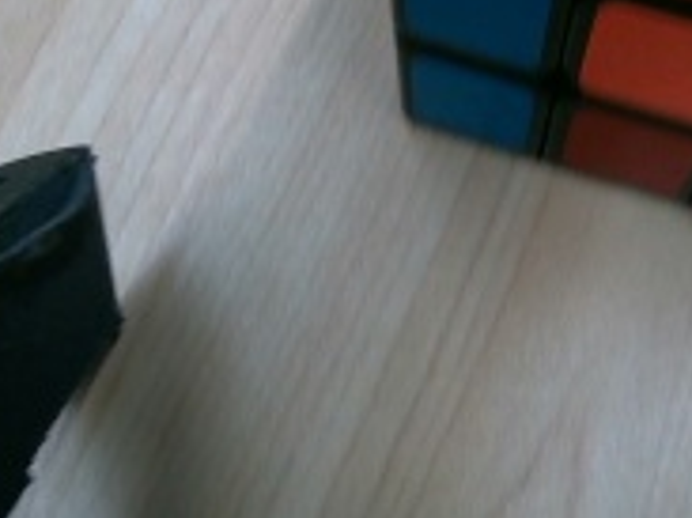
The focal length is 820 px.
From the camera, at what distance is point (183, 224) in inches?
4.08

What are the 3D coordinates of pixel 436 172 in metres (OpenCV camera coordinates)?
(0.012, -0.011, 0.103)

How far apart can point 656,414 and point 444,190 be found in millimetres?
36

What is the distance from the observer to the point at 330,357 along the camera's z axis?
0.317ft

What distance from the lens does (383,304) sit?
98 mm

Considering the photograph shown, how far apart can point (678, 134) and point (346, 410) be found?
48 mm

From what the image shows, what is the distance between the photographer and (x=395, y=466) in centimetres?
9.2

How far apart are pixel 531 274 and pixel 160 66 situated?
56mm

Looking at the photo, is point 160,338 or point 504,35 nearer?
point 504,35

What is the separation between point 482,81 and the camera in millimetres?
82

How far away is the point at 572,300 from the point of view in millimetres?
96

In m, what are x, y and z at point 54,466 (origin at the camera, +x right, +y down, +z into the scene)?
(-0.031, 0.023, 0.096)

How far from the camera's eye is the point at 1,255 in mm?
72

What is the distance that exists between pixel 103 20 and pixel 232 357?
51 mm

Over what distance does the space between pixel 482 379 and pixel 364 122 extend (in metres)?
0.036

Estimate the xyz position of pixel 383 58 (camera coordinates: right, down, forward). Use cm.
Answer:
(0.5, -2.7, 10.9)

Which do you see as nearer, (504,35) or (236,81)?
(504,35)

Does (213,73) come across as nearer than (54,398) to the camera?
No

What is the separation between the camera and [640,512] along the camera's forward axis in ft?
0.288

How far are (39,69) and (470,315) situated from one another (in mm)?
66

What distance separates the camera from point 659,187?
0.313 ft
